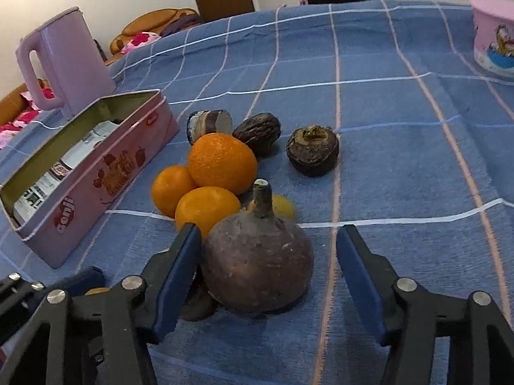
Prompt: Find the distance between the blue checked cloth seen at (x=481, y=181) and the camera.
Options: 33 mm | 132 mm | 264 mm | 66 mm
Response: 132 mm

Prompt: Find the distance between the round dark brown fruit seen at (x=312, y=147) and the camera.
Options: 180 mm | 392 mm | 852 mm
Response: 180 mm

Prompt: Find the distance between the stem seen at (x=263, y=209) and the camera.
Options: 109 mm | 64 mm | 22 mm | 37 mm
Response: 109 mm

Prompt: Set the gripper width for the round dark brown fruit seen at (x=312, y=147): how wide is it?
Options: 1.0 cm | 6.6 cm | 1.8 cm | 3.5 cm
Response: 3.5 cm

